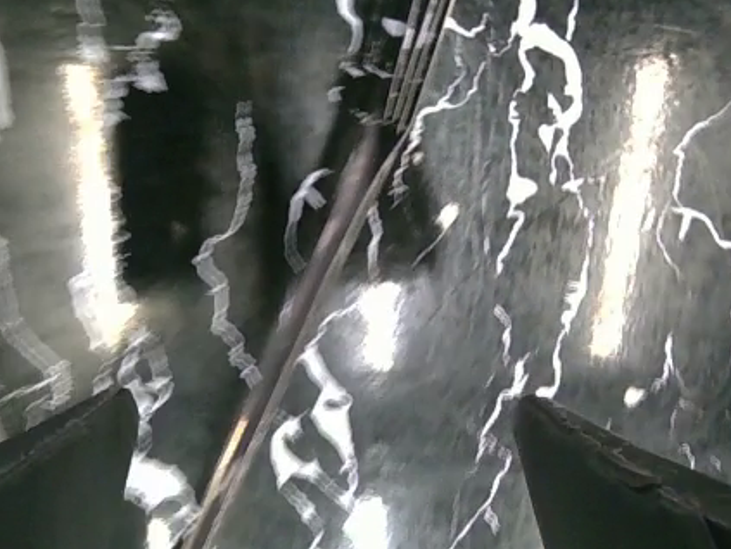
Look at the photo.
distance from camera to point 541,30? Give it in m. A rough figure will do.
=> Its depth is about 0.17 m.
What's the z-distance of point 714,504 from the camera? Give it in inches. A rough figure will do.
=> Looks like 3 in.
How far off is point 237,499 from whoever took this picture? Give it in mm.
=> It's about 210 mm away.
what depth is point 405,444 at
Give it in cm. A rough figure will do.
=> It's about 21 cm away.
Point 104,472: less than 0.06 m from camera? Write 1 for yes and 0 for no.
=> 0
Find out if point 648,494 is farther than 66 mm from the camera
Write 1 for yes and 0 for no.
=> 1
